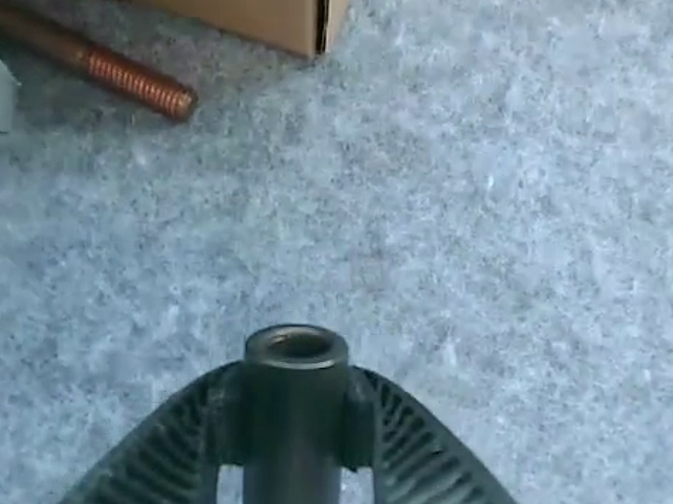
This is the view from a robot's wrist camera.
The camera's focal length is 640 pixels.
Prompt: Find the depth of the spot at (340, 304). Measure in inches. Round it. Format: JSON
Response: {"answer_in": 6}

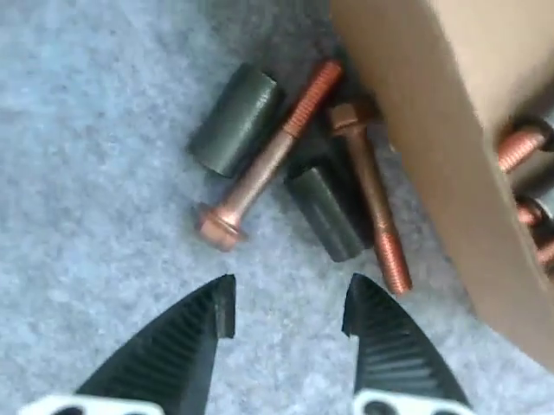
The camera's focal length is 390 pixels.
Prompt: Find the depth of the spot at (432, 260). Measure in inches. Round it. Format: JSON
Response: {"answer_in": 6}

